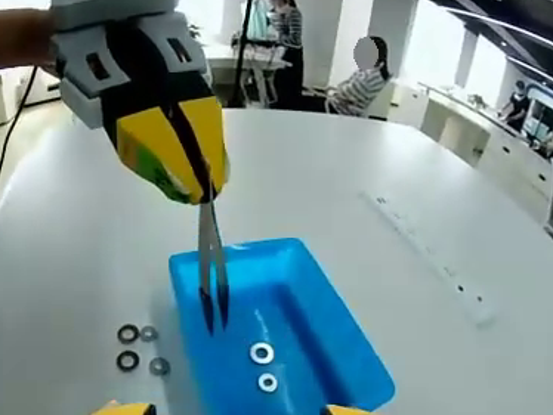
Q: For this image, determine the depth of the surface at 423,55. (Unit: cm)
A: Roughly 406.5 cm
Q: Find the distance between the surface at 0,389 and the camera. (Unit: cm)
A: Roughly 14.4 cm
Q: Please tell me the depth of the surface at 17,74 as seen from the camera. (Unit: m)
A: Roughly 2.859 m
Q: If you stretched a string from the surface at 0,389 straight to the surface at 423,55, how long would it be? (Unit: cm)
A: Roughly 532.6 cm
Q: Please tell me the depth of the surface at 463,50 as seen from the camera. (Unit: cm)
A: Roughly 417.2 cm
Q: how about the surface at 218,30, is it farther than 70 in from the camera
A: Yes
